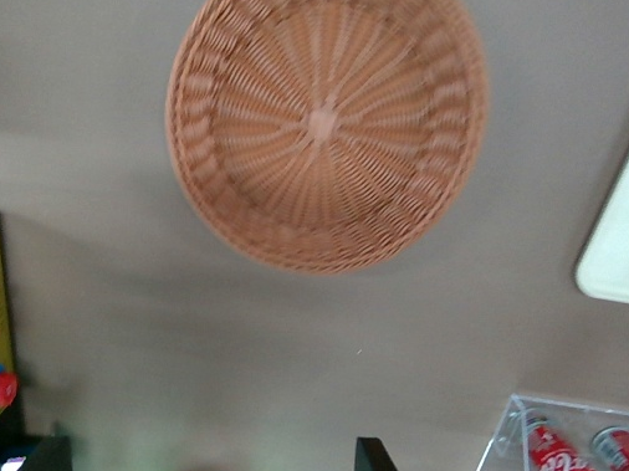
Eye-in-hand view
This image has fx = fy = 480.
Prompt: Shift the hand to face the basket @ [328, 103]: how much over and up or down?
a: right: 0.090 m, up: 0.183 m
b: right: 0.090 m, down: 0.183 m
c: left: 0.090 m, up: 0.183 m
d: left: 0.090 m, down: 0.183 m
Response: a

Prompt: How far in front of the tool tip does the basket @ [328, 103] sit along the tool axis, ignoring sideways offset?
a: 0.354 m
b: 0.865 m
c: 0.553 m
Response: a

